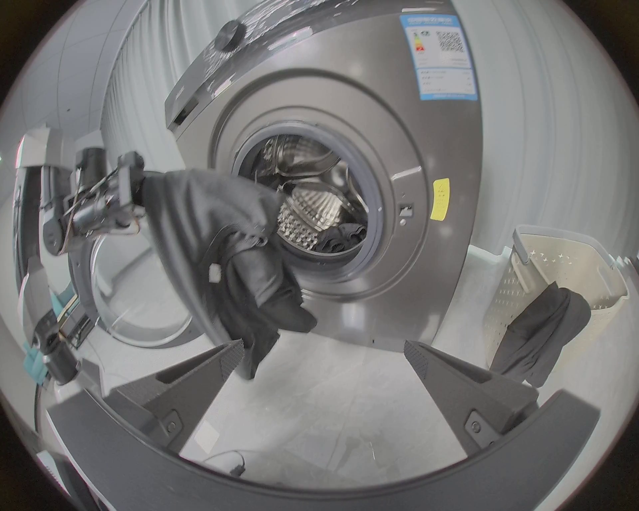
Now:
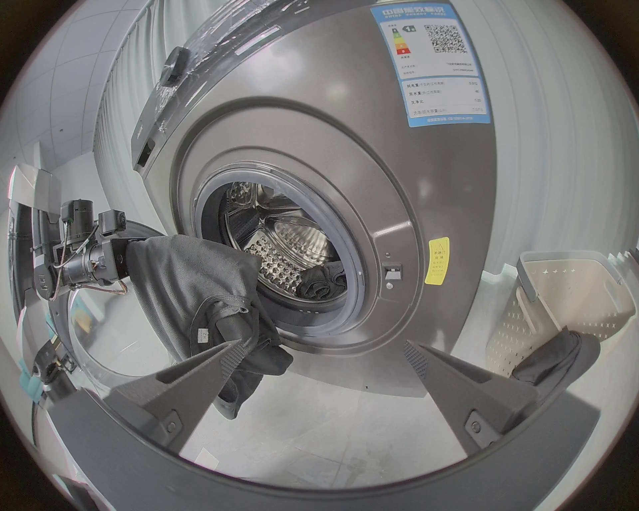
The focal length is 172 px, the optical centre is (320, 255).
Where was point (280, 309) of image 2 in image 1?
[298, 261]
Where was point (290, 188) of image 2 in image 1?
[329, 137]
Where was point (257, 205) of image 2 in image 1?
[276, 172]
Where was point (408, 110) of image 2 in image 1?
[421, 89]
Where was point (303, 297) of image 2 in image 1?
[319, 252]
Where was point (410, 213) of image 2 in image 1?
[420, 160]
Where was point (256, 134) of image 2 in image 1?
[303, 96]
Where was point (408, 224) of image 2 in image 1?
[419, 169]
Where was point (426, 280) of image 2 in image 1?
[432, 216]
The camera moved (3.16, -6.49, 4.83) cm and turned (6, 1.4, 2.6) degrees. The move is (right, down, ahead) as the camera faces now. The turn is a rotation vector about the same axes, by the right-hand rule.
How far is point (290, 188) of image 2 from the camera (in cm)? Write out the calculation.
In image 1: (329, 137)
Lens distortion: too large to triangulate
Depth by eye ≈ 17.2 cm
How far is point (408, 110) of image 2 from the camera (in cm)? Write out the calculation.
In image 1: (421, 89)
Lens distortion: too large to triangulate
Depth by eye ≈ 9.6 cm
